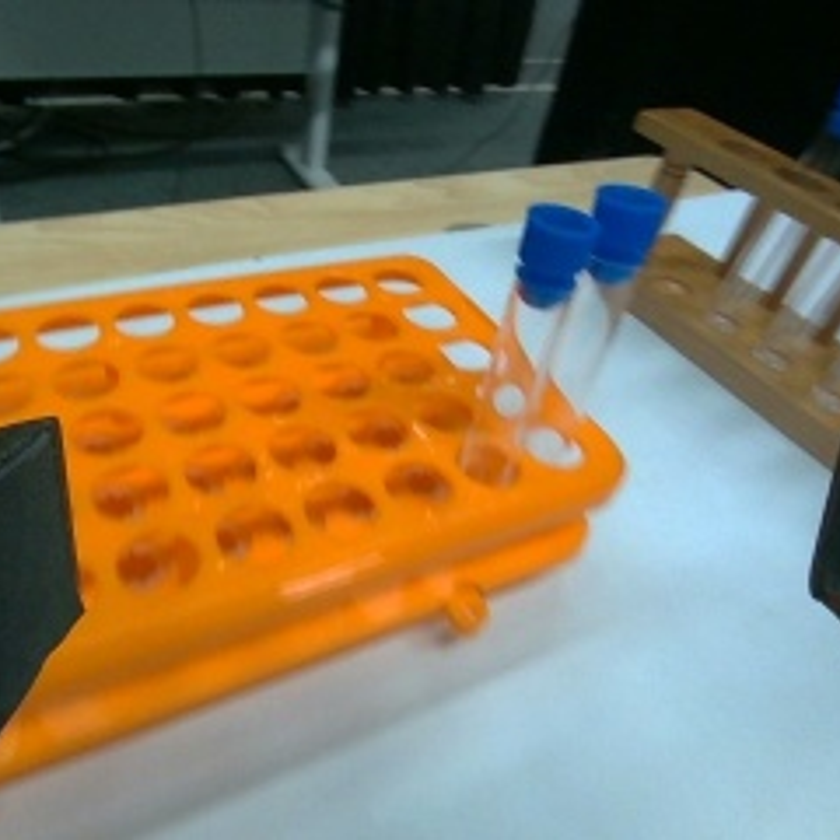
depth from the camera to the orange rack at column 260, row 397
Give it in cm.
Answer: 21.6 cm.
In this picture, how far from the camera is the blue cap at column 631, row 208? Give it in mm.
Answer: 168 mm.
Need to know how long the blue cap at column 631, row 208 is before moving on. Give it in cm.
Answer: 2.1 cm.
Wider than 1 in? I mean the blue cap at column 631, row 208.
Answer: No.
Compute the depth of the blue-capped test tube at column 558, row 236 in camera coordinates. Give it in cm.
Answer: 16.1 cm.
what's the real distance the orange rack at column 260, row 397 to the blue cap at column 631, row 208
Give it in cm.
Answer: 10.9 cm.
